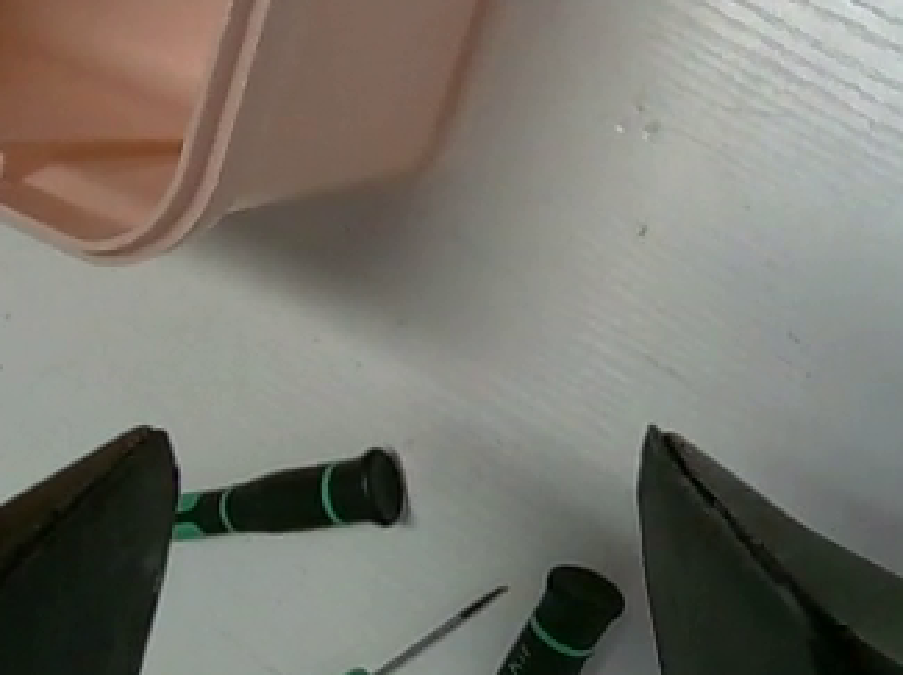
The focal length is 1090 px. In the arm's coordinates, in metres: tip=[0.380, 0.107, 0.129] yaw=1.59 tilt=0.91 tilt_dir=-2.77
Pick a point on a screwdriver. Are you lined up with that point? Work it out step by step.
Screwdriver: at (576, 609)
Spot straight below the gripper: (624, 380)
Gap right in the image ≈ -0.008 m
Gap up in the image ≈ -0.052 m
Image right, in the arm's axes = (cos(yaw), sin(yaw)) = (cos(1.59), sin(1.59)) = (-0.019, 1.000)
Image up, in the arm's axes = (-sin(yaw), cos(yaw)) = (-1.000, -0.019)
Move = gap right × image right + gap up × image up = -0.008 × (-0.019, 1.000) + (-0.052) × (-1.000, -0.019) = (0.052, -0.007) m
Goal = tip + move = (0.380, 0.107) + (0.052, -0.007) = (0.432, 0.100) m
Length of the move = √(0.052² + (-0.007)²) = 0.052 m
Lined up (within 0.02 m)? 0.052 ≥ 0.02, so no
